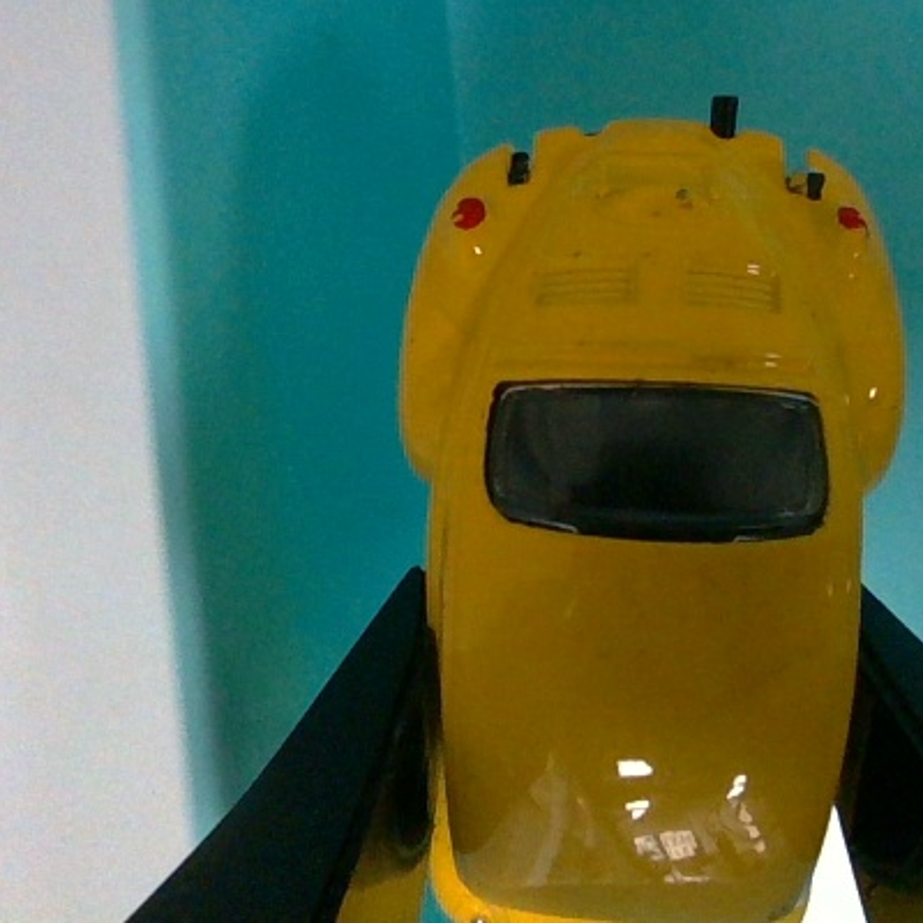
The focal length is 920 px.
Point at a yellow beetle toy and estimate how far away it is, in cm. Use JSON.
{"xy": [644, 508], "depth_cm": 7.2}
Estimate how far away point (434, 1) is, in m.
0.188
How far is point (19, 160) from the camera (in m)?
0.243
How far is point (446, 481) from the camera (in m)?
0.076
